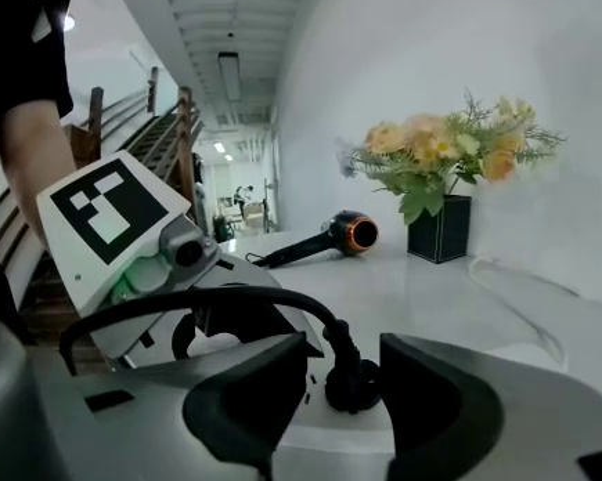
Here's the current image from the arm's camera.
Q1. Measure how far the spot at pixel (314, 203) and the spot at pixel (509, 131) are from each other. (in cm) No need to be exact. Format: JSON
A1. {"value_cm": 124}

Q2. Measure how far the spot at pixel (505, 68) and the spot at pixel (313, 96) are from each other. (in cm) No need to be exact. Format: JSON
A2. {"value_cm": 117}

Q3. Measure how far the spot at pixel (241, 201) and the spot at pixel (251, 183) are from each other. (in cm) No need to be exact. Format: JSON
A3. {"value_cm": 41}

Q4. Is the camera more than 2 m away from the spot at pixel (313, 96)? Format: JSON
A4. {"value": false}

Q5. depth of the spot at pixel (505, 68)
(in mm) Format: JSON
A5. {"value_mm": 173}

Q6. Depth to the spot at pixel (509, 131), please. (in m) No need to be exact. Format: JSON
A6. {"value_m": 0.13}

